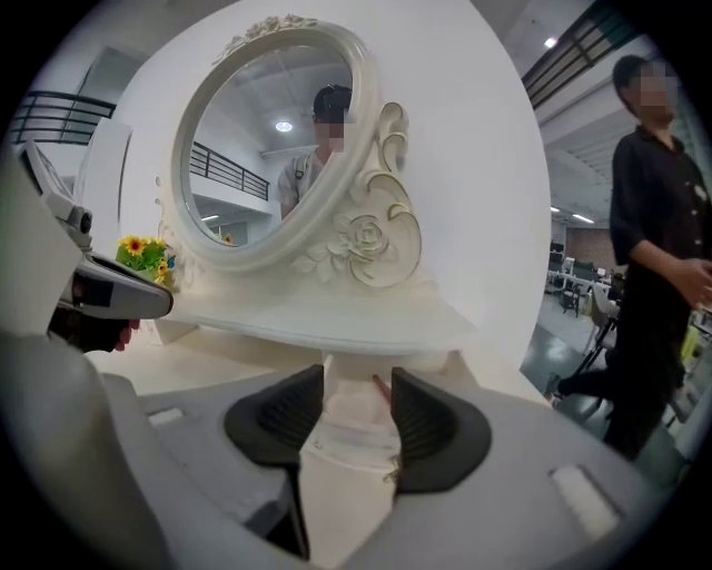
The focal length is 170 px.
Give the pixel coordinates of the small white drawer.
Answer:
[347, 446]

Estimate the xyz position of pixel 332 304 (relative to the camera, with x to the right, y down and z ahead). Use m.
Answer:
(-0.041, 0.030, 0.264)

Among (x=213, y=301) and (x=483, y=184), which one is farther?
(x=213, y=301)

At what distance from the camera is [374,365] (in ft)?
0.593

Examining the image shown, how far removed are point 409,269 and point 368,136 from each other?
21.6 cm

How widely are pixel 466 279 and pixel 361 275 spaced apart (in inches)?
7.30

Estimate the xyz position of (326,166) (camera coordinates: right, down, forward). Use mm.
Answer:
(-47, -180, 220)

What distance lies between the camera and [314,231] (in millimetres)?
250

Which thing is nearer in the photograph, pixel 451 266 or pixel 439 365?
pixel 439 365

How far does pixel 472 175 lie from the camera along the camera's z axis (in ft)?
0.724

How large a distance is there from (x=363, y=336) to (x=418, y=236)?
17.1 cm

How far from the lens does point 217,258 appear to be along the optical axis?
270 millimetres

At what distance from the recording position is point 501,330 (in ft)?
0.957

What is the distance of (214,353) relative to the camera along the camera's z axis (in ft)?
0.806

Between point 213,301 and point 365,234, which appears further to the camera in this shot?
point 213,301

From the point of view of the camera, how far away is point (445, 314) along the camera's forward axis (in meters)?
0.211

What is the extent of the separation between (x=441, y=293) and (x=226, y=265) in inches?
15.55

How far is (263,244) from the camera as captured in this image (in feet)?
0.838
